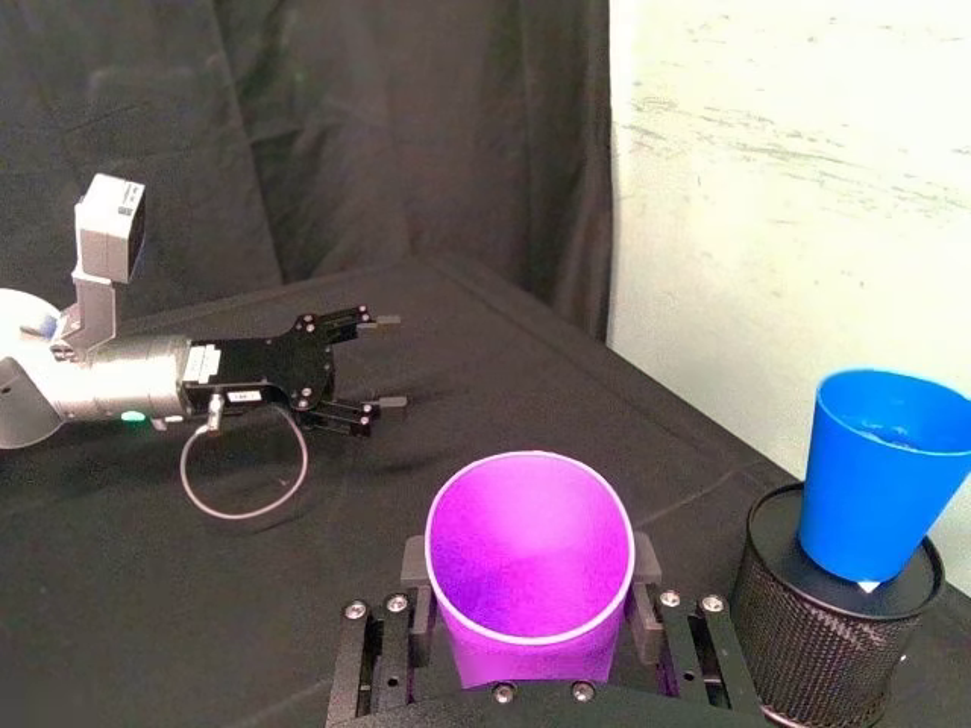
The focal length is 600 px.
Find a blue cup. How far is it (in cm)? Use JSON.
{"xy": [882, 472], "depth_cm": 23.0}
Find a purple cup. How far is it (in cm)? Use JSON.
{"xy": [528, 572], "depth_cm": 17.8}
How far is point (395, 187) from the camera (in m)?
0.845
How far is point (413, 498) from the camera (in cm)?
46.2
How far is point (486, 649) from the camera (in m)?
0.137
